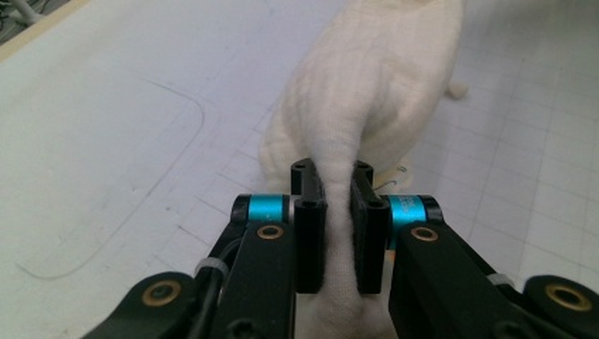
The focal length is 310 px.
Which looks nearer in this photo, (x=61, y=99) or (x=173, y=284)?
(x=173, y=284)

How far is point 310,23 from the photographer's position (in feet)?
0.872

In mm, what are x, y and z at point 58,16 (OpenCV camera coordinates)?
(-264, -168, 334)

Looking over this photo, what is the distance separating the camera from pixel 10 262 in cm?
17.5

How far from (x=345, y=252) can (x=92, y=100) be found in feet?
0.810

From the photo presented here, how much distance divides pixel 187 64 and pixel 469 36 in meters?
0.227

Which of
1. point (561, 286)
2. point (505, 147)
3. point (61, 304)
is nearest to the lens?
point (561, 286)

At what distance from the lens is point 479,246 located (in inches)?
6.08

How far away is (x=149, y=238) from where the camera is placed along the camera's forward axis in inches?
6.84

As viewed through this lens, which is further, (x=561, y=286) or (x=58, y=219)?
(x=58, y=219)

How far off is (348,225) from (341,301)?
0.021m

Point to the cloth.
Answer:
[373, 85]

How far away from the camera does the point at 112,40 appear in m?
0.281

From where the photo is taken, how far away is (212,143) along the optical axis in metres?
0.206

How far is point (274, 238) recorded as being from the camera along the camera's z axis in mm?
68

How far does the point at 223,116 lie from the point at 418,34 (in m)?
0.140

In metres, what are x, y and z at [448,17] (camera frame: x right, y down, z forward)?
(0.065, -0.066, 0.132)

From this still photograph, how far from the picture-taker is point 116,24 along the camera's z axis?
29.4 cm
